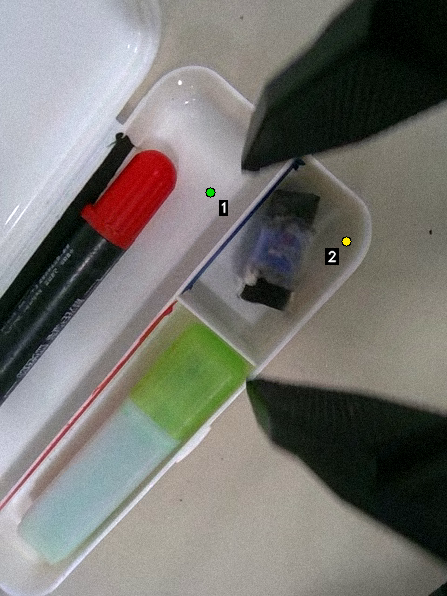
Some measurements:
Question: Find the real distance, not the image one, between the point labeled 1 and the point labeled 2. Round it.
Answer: Somewhere around 5 cm.

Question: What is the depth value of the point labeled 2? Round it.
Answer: I'd estimate 13 cm.

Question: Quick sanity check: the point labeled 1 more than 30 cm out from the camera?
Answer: no

